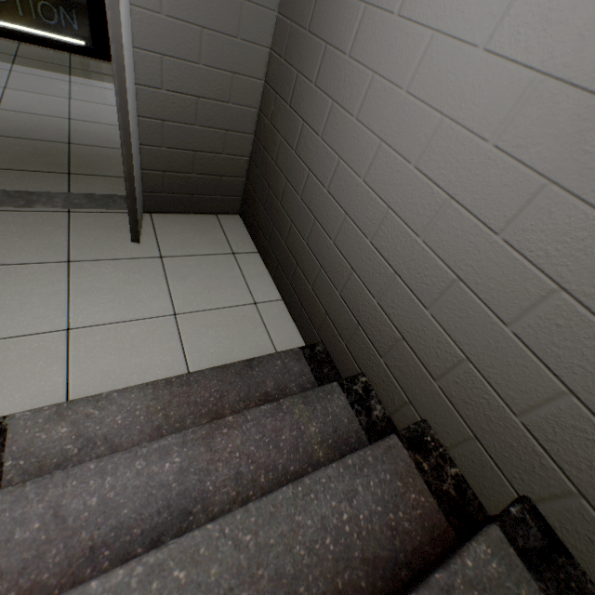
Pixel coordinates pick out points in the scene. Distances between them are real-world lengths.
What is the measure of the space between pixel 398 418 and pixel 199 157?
2058 millimetres

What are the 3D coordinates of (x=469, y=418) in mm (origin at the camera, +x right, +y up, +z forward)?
(566, -401, 982)

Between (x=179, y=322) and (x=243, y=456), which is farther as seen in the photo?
(x=179, y=322)

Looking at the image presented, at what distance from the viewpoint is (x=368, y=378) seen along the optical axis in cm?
139

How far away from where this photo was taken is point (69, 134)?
8.70 feet

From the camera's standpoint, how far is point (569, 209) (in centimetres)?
70

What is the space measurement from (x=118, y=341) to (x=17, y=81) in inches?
135

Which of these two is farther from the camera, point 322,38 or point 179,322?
point 179,322

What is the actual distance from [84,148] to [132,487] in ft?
9.38

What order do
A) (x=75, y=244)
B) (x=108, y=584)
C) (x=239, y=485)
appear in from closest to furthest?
(x=108, y=584) → (x=239, y=485) → (x=75, y=244)

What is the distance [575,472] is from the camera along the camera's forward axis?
2.47ft

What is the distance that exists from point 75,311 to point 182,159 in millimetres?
1210

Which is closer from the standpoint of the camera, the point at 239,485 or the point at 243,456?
the point at 239,485

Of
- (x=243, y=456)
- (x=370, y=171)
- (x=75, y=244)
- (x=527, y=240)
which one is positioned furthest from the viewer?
(x=75, y=244)

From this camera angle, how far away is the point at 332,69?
4.43 ft

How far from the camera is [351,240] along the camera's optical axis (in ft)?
4.51

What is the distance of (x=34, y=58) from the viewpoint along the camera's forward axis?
350cm

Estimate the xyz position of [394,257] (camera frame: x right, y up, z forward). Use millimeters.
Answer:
(382, 159, 1170)

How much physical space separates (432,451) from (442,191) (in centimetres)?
89

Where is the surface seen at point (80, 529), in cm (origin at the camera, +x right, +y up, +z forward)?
(-57, -61, 79)

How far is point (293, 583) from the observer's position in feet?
2.33

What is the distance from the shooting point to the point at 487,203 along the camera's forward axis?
85cm

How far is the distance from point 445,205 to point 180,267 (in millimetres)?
1630
